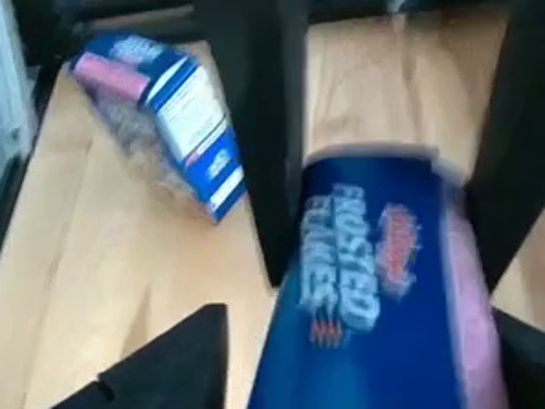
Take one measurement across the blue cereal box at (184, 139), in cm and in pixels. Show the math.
Actual size: about 13.5 cm
Edge pixels: (110, 33), (230, 206)
Apparent size = sqrt((230 - 110)^2 + (206 - 33)^2) = 211 px
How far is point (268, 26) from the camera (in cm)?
9.5
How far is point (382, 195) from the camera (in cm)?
10.8
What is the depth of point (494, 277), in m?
0.111
